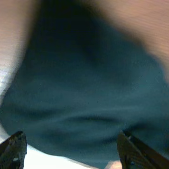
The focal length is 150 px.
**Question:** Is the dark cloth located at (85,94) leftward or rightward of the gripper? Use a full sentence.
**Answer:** To center on the dark cloth located at (85,94), the arm must translate right.

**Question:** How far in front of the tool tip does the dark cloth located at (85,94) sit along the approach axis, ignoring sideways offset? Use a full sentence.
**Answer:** Measured along the approach axis, the fingertips are short of the dark cloth located at (85,94) by 0.112 m.

